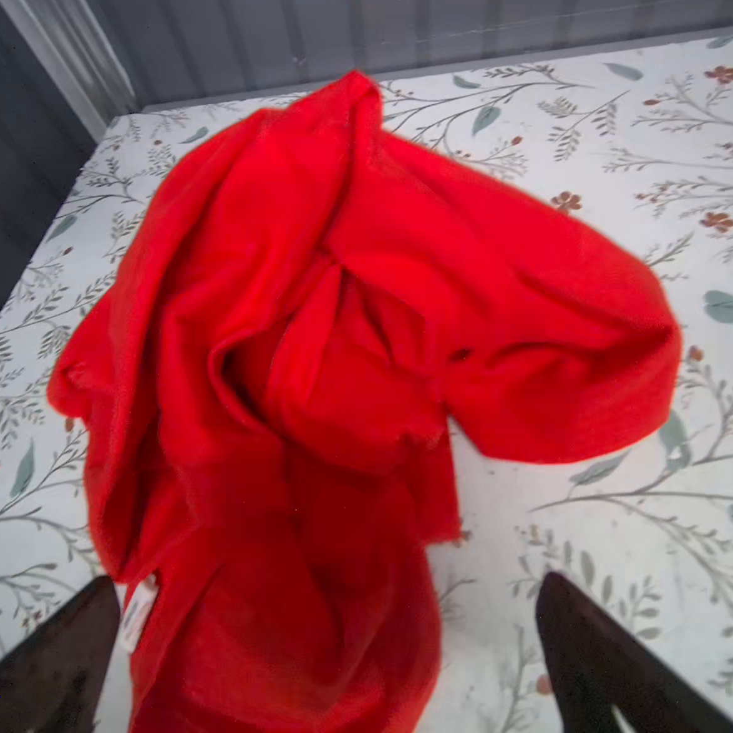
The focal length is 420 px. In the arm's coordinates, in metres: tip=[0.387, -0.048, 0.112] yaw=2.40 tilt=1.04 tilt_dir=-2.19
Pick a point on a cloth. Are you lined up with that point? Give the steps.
Cloth: pixel (343, 309)
Spot straight below the gripper: (362, 617)
Gap right in the image ≈ 0.003 m
Gap up in the image ≈ 0.102 m
Image right, in the arm's axes = (cos(yaw), sin(yaw)) = (cos(2.40), sin(2.40)) = (-0.737, 0.675)
Image up, in the arm's axes = (-sin(yaw), cos(yaw)) = (-0.675, -0.737)
Move = gap right * image right + gap up * image up = 0.003 * (-0.737, 0.675) + 0.102 * (-0.675, -0.737) = (-0.071, -0.073) m
Goal = tip + move = (0.387, -0.048) + (-0.071, -0.073) = (0.316, -0.121) m
Distance to move = sqrt((-0.071)^2 + (-0.073)^2) = 0.102 m
Lined up (within 0.02 m)? 0.102 >= 0.02, so no
